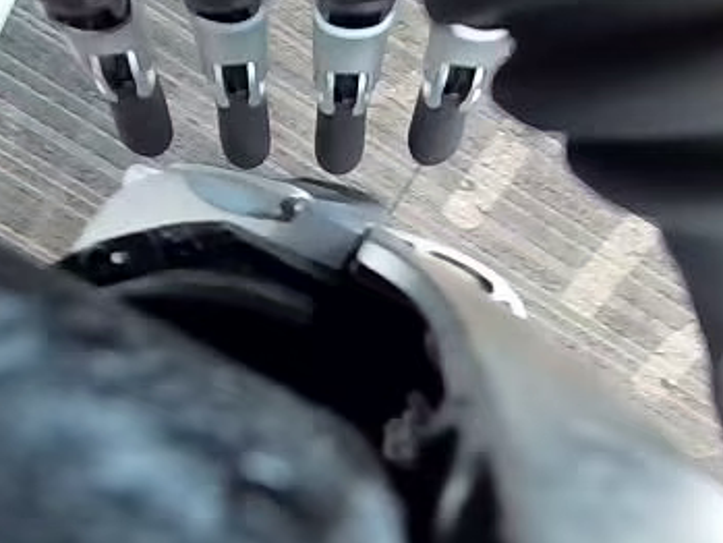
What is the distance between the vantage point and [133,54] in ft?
0.442

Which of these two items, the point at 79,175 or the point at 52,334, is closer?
the point at 52,334

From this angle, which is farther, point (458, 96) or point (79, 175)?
point (79, 175)

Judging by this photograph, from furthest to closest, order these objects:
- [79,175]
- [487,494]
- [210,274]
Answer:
[79,175] > [210,274] > [487,494]

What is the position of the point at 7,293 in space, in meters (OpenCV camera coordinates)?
(-0.029, 0.002, 0.051)

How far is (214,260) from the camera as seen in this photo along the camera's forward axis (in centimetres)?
10.5

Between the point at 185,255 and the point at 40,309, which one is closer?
the point at 40,309

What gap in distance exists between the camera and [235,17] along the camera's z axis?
133 millimetres

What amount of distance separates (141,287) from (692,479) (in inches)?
3.01

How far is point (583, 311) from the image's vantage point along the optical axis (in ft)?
2.330

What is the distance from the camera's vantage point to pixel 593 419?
2.47 inches

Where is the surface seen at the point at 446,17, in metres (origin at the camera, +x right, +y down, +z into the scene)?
(0.011, -0.033, 0.082)

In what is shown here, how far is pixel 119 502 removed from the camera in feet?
0.147

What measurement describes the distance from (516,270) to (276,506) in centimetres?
67.2

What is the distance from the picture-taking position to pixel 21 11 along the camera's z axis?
62.1cm

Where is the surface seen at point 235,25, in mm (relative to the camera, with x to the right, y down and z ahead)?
(-28, -55, 138)

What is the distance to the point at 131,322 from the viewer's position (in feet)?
0.212

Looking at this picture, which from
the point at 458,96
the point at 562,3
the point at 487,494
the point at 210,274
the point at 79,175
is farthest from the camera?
the point at 79,175

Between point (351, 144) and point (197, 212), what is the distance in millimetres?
61

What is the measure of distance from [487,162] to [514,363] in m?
0.634

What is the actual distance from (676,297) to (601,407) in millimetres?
711

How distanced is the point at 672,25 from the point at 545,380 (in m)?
0.039

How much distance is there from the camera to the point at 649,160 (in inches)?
3.33
